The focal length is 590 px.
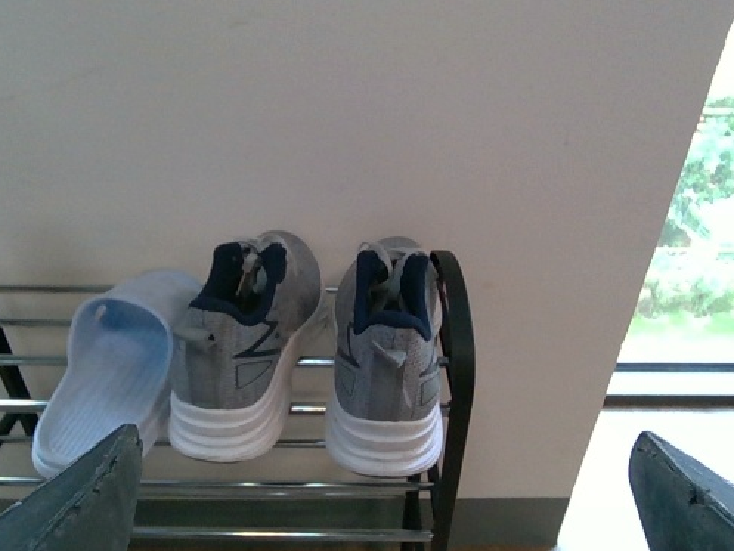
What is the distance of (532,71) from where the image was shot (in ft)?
1.733

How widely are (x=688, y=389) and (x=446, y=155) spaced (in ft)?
3.415

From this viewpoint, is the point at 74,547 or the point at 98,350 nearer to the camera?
the point at 74,547

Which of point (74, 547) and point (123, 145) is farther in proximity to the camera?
point (123, 145)

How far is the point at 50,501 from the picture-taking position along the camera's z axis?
74mm

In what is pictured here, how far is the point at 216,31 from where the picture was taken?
0.500 meters

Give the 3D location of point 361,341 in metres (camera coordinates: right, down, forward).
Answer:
(-0.004, 0.042, 0.367)

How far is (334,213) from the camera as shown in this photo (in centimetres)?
58.6

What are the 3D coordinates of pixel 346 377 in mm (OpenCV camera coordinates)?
(-14, 67, 381)

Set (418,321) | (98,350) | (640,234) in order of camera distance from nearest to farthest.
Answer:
(418,321) < (98,350) < (640,234)

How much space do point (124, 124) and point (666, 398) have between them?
1215 millimetres

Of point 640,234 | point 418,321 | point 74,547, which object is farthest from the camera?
point 640,234

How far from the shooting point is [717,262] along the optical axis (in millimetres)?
1259

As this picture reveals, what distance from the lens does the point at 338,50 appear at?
1.676ft

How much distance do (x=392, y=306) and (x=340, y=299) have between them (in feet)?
0.149

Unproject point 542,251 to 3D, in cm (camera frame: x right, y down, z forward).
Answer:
(18.1, -2.4, 61.8)

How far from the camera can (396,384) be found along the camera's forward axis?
1.190 ft

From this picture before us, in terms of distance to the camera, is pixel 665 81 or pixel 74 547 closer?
pixel 74 547

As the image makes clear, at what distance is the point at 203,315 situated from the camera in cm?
38.3

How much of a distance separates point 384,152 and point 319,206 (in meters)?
0.081

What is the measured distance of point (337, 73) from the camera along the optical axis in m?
0.521

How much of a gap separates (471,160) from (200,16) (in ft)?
0.883

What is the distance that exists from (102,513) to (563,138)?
552 millimetres
